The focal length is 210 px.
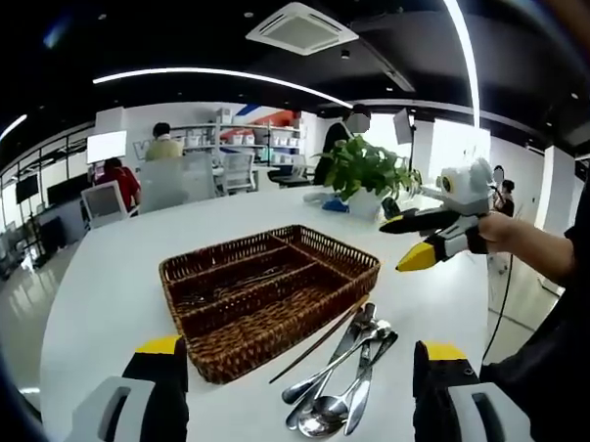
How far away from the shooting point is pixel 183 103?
362.2 centimetres

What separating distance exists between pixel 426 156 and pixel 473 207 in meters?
4.818

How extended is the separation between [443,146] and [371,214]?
14.289 feet

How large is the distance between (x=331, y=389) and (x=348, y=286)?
15.3 centimetres

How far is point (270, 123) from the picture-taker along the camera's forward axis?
4.716 metres

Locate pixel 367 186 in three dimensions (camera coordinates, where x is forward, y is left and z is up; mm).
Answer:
(727, -266, 132)

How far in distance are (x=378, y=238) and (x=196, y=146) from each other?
446.7cm

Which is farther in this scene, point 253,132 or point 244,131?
point 244,131

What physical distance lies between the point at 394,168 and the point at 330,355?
64.0cm

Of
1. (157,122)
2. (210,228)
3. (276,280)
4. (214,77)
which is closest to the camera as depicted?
(276,280)

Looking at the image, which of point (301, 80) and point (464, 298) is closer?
point (464, 298)

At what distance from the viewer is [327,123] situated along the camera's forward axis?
5.576 metres

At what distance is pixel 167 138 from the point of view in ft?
5.861

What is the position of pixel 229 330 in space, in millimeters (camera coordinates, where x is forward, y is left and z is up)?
(248, 93, -149)

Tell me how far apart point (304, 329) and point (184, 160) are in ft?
3.691

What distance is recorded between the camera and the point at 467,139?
2.989 meters

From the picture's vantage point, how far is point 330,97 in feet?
13.414

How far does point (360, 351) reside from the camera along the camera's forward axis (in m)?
0.223

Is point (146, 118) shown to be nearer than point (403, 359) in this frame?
No

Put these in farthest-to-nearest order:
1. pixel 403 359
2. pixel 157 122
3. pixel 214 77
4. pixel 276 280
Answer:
pixel 157 122
pixel 214 77
pixel 276 280
pixel 403 359

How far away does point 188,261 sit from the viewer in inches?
14.17

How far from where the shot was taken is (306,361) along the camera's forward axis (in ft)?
0.694

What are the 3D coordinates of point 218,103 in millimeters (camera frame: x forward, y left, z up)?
(4023, 1780, 2785)
